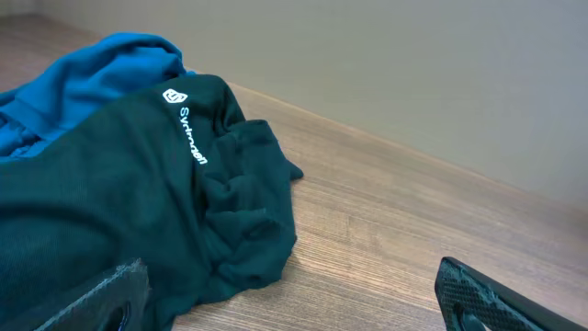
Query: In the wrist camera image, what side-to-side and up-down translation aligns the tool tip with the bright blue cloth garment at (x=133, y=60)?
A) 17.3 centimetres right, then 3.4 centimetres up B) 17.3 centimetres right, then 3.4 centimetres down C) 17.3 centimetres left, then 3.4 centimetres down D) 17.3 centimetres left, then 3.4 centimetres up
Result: D) 17.3 centimetres left, then 3.4 centimetres up
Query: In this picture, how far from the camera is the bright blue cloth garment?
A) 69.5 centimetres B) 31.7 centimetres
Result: B) 31.7 centimetres
